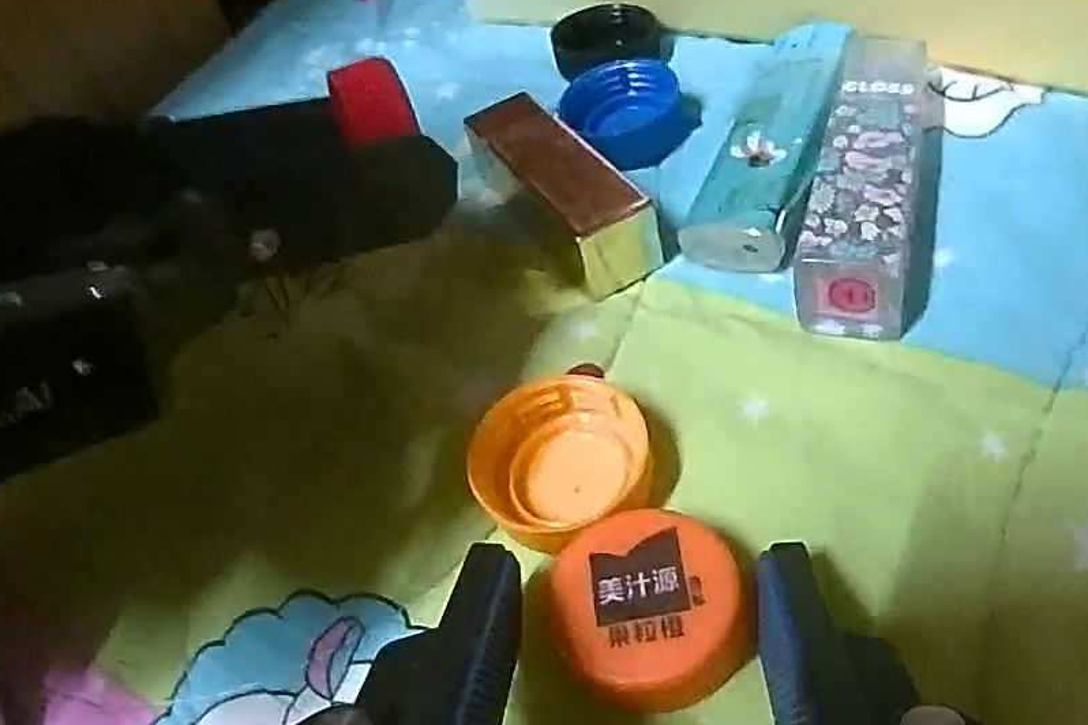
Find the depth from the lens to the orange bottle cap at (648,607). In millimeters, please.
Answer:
About 116mm.
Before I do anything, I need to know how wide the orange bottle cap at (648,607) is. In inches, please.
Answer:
About 1.1in.
